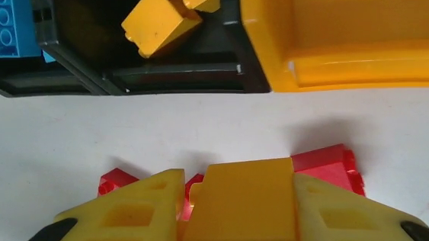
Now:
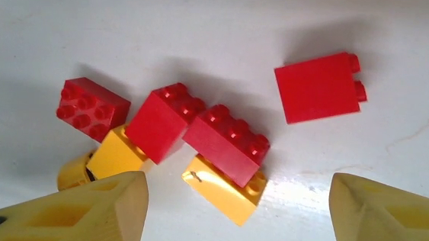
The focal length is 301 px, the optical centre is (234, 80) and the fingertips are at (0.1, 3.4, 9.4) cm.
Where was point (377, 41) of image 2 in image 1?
[370, 137]
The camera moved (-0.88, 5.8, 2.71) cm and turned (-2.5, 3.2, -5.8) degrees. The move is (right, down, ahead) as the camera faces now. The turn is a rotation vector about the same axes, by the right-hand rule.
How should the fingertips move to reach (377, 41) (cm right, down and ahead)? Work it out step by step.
Same point in image 1: (370, 137)
Lens distortion: small
With the camera's turn undone = (370, 137) rotated by (2.5, -3.2, 5.8) degrees = (344, 135)
Parallax in y = 135 - 41 = 94 px
Pixels from centre = 135 - 80 = 55 px
Depth = (focal length * move down - pixels from centre * move ahead) / parallax = (301 * 5.8 - 55 * 2.71) / 94 = (1745.8 - 149.05) / 94 = 1596.75 / 94 = 17.0 cm
Right of the camera = (x - centre x) * depth / focal length = (377 - 234) * 17.0 / 301 = 8.1 cm
Down from the camera = (y - centre y) * depth / focal length = (41 - 80) * 17.0 / 301 = -2.2 cm
Offset = (right, down, depth) - fingertips = (8.1, -2.2, 17.0) - (0.1, 3.4, 9.4) = (8.0, -5.6, 7.6) cm
Would closing now pinch that exact spot? no
